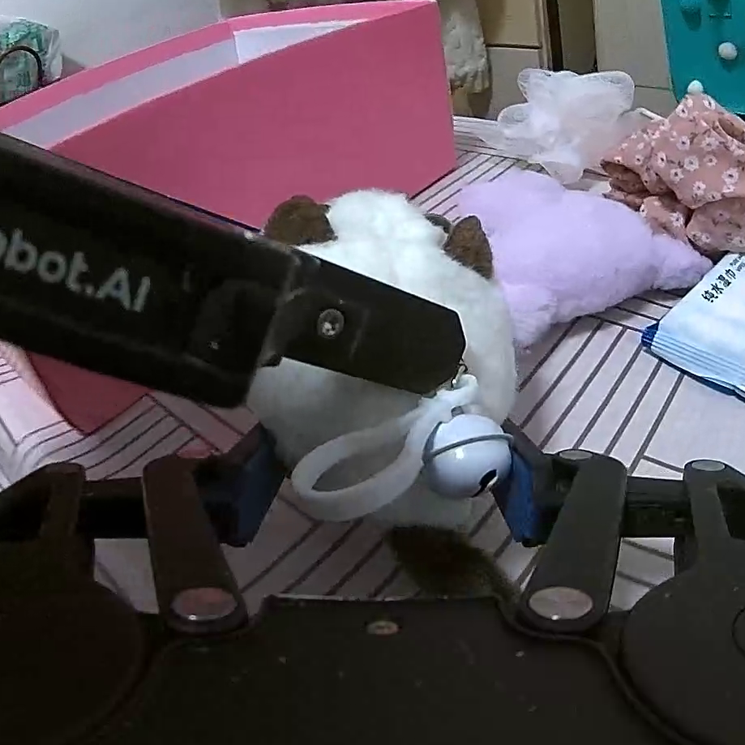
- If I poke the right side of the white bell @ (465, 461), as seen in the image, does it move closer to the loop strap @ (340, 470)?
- yes
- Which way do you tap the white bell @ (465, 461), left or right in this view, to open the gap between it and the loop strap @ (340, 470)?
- right
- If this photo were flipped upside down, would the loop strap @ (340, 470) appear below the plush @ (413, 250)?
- no
